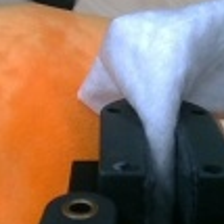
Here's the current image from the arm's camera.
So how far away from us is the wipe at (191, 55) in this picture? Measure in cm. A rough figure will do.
10 cm
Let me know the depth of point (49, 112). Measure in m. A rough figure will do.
0.11 m
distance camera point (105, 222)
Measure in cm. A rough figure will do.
7 cm
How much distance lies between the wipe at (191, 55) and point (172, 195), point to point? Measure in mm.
30 mm
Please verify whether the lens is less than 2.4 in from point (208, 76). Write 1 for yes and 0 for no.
0
